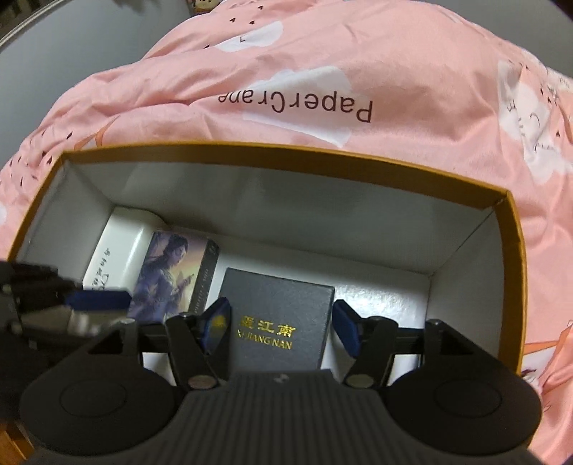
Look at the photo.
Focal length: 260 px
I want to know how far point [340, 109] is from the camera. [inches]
9.6 inches
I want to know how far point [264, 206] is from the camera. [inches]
6.3 inches
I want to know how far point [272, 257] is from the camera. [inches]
8.3 inches
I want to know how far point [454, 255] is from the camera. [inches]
5.6 inches
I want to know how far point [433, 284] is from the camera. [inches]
6.8 inches
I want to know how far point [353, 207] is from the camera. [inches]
5.3 inches
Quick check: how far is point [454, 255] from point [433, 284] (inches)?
1.5 inches
